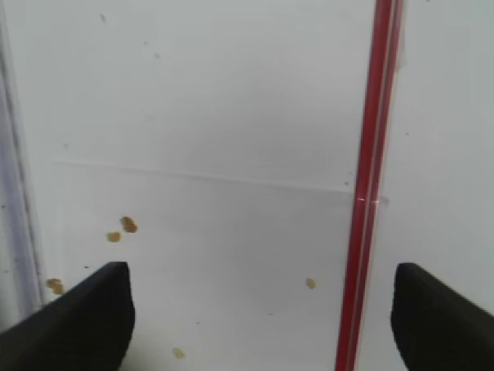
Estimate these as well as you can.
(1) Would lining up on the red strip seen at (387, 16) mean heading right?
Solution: Yep.
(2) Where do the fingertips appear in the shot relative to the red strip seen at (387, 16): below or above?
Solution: Below.
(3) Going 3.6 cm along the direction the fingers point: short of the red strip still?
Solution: Yep.
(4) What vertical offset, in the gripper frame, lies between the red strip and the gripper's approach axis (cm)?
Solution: 7.7 up
